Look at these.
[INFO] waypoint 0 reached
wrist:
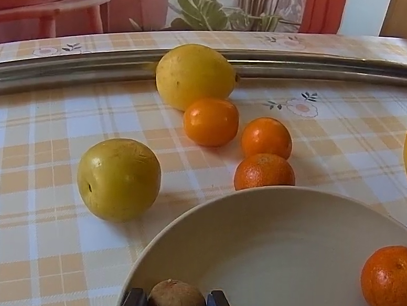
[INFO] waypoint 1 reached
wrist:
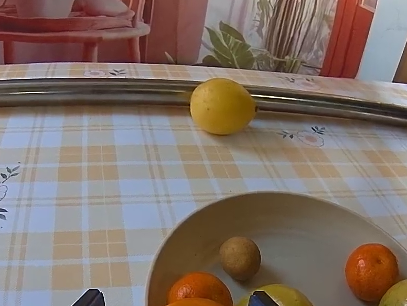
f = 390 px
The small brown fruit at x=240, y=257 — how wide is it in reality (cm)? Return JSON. {"result_cm": 2.8}
